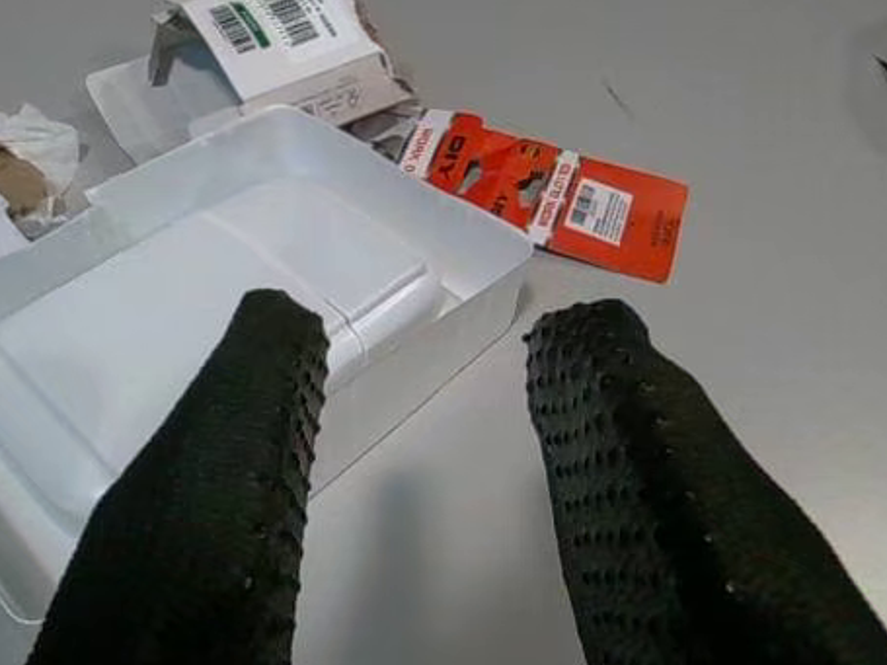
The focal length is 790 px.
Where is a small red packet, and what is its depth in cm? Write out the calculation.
Pixel: (597, 213)
Opposite edges: (406, 148), (676, 237)
Apparent size = √((676 - 406)² + (237 - 148)²) = 284 px
True size ≈ 10.0 cm
Depth = focal length · true size / apparent size = 790 · 10.0 / 284 = 27.8 cm
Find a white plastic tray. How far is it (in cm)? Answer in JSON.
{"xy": [16, 381], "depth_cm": 17.3}
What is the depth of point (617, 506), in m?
0.071
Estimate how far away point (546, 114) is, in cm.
32.5
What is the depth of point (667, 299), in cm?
23.9
